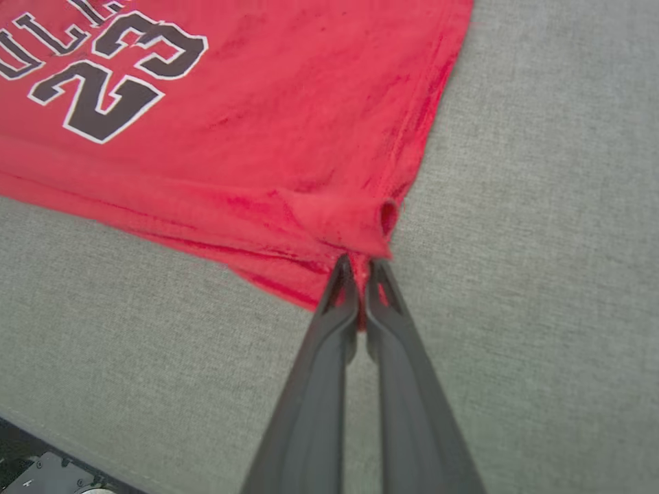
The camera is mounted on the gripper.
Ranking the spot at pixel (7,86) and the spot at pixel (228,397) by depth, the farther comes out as the spot at pixel (7,86).
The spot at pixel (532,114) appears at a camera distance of 16.8 centimeters.
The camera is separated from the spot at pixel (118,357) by 17.4 centimeters.
